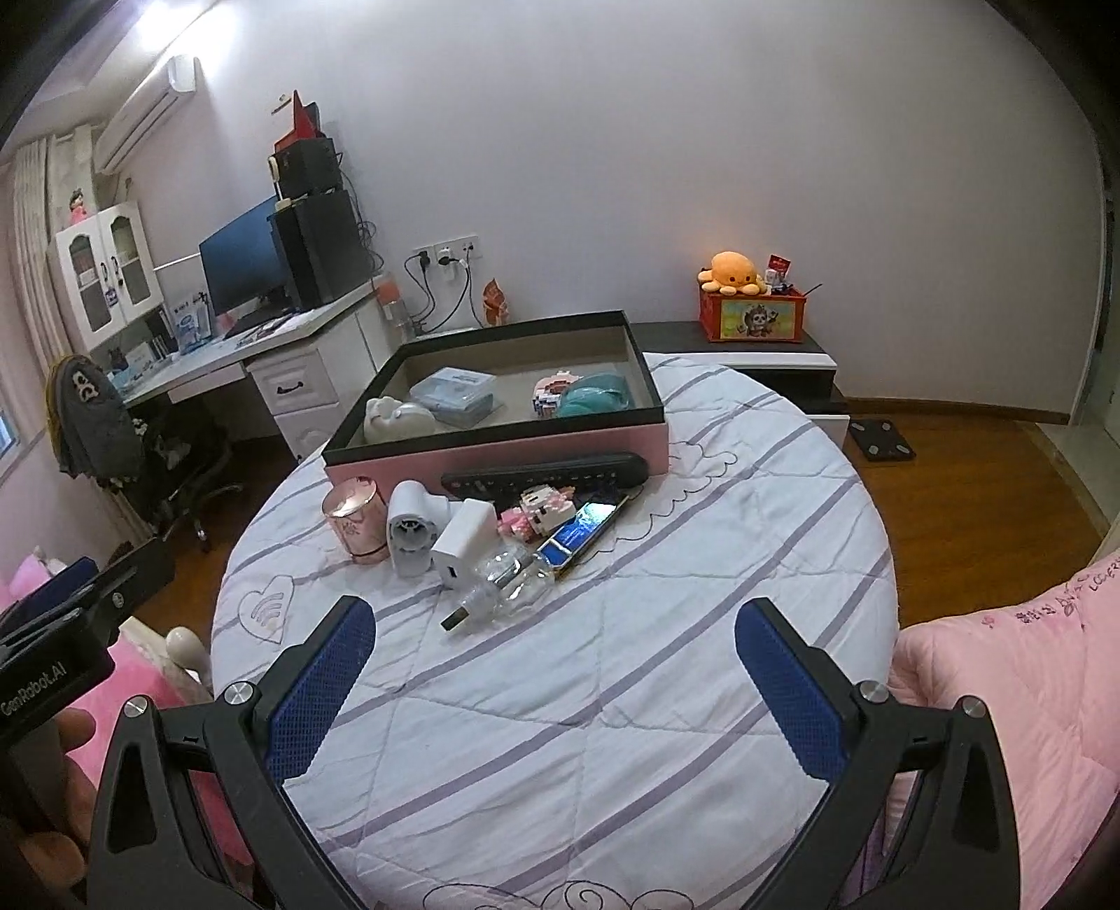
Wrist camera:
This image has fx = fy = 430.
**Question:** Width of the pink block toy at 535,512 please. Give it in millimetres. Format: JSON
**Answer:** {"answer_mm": 32}

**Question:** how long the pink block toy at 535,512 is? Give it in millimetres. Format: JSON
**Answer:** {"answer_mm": 56}

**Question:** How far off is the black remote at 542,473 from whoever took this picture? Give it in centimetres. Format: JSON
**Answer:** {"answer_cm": 29.9}

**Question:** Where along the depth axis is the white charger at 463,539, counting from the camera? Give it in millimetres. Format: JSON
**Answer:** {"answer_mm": 260}

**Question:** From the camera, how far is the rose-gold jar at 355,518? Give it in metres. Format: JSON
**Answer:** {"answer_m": 0.276}

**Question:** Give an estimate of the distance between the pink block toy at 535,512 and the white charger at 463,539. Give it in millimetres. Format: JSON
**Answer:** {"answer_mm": 50}

